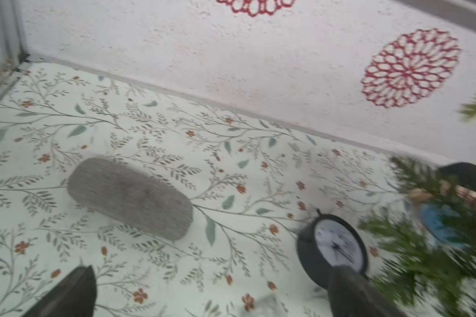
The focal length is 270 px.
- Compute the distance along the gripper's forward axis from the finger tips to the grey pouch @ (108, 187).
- 7.8 inches
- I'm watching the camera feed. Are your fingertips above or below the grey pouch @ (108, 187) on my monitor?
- Below
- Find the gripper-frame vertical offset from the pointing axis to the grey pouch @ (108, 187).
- Down by 4.7 inches
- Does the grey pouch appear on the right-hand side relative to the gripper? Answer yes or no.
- No
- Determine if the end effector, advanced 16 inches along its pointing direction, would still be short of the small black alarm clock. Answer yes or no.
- No
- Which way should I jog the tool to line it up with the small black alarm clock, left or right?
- Right
